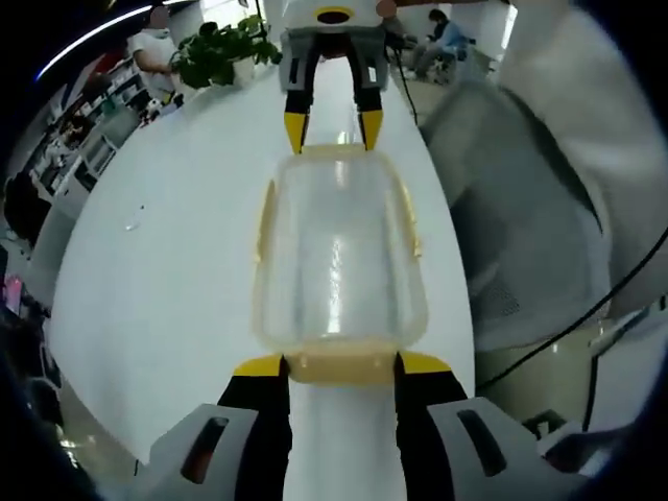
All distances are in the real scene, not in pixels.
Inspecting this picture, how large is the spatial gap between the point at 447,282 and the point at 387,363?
18.0cm

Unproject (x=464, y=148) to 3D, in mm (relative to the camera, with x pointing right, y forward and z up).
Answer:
(218, 312, 179)

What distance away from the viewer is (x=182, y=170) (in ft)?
1.217

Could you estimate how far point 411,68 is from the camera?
229.8cm

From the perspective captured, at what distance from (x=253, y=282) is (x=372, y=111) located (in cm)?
23.2

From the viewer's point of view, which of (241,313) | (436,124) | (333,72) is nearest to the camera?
(241,313)

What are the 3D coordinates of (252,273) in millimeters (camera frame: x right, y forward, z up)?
(-110, 262, -28)

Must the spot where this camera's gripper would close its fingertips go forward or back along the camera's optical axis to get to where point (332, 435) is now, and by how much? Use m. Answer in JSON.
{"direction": "forward", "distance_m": 0.052}

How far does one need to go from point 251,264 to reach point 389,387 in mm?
221

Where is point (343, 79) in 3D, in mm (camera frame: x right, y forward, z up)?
(12, 533, 528)

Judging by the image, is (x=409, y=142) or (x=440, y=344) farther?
(x=409, y=142)

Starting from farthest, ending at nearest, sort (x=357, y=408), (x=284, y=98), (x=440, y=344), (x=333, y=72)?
(x=333, y=72)
(x=284, y=98)
(x=440, y=344)
(x=357, y=408)

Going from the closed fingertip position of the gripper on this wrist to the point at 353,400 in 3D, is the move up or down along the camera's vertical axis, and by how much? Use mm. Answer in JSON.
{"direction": "down", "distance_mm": 107}

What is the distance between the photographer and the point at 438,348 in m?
0.216

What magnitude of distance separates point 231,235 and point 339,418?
0.272 m

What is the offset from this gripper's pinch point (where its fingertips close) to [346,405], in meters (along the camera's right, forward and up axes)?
(0.009, 0.068, -0.112)

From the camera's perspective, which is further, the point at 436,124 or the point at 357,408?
the point at 436,124

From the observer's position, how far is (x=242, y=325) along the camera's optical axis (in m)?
0.233

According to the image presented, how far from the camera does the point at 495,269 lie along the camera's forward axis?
0.765 feet

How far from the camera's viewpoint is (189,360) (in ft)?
0.687

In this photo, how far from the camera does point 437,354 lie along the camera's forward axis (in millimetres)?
213

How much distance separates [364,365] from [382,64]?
238mm

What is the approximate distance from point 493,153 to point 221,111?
0.682m

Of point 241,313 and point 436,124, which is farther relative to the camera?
point 436,124

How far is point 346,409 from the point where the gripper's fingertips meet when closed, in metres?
0.134

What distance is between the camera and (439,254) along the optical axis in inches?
10.51

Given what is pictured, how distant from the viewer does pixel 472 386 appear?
190mm
